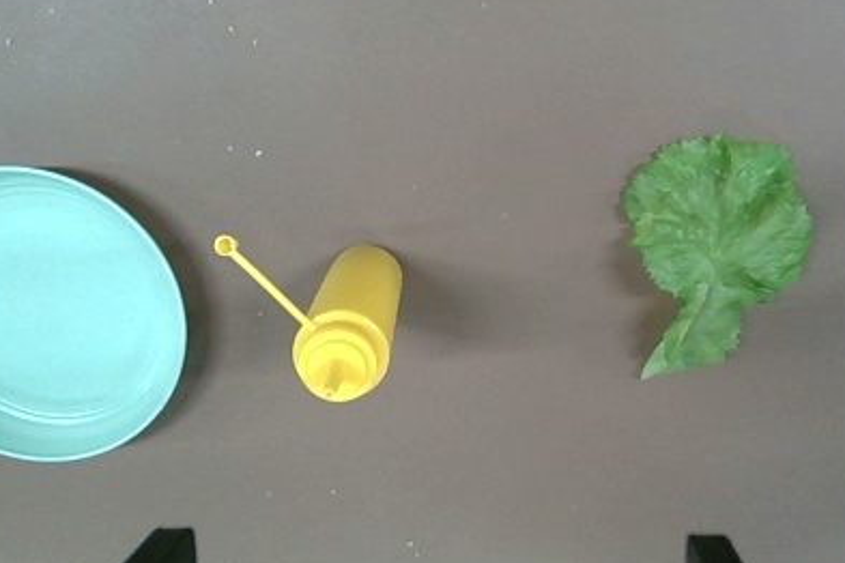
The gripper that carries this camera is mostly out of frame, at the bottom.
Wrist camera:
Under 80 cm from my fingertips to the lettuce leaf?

yes

